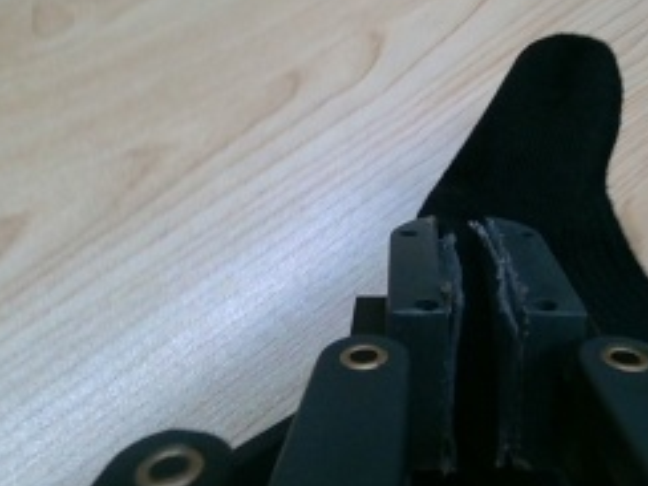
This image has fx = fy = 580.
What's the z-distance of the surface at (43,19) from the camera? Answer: approx. 18.1 centimeters
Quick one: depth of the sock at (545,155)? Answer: approx. 16.2 centimeters
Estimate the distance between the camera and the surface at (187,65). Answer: approx. 17.7 centimeters
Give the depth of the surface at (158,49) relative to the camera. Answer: approx. 17.9 centimeters
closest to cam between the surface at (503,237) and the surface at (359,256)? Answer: the surface at (503,237)
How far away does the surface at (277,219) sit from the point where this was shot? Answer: approx. 15.3 centimeters
